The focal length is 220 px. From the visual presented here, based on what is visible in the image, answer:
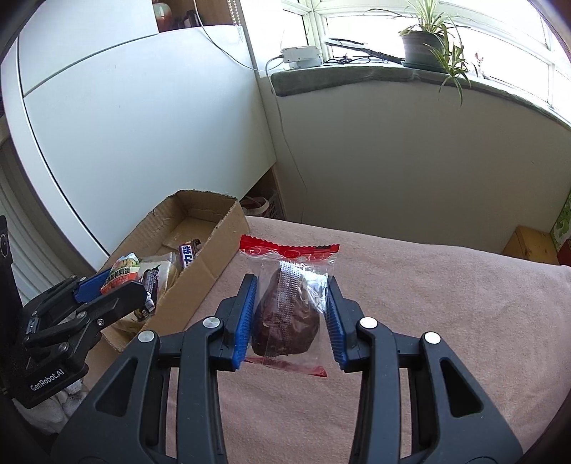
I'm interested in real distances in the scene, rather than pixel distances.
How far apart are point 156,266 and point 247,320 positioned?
0.741 ft

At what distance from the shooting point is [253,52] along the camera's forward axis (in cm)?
51.9

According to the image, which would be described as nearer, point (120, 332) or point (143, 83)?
point (120, 332)

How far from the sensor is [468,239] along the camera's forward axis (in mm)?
588

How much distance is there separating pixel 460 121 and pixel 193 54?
688 millimetres

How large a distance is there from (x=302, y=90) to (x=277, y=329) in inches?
25.21

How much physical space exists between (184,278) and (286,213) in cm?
72.9

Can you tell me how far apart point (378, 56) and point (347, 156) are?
0.531 meters

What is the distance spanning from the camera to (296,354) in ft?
0.304

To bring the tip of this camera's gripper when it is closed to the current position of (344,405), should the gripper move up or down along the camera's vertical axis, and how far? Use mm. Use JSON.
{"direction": "down", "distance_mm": 125}

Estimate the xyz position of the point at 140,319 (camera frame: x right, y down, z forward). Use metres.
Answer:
(-0.160, 0.103, 0.184)

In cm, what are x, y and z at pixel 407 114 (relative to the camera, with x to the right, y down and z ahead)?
(31.8, -29.2, 46.4)

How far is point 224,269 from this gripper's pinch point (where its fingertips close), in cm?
18.4

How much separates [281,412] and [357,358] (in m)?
0.154

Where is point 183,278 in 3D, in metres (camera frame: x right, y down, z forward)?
(-0.113, 0.059, 0.217)

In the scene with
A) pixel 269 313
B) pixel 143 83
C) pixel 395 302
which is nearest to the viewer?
pixel 269 313

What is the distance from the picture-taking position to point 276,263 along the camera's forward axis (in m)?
0.108

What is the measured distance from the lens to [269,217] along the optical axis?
0.849m

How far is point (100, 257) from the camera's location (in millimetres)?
284

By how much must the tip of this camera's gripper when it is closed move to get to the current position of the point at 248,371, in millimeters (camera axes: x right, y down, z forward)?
(-40, 111, 54)

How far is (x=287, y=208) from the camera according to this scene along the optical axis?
0.906 meters

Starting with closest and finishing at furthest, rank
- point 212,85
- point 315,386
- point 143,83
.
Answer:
point 315,386 < point 143,83 < point 212,85

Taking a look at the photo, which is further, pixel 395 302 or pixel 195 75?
pixel 195 75

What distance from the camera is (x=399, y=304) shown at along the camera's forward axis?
0.203 m

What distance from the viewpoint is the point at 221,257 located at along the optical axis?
27.6 cm

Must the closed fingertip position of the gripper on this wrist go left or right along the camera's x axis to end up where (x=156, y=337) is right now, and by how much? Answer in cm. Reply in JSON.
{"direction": "left", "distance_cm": 4.9}

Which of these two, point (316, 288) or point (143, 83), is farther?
point (143, 83)
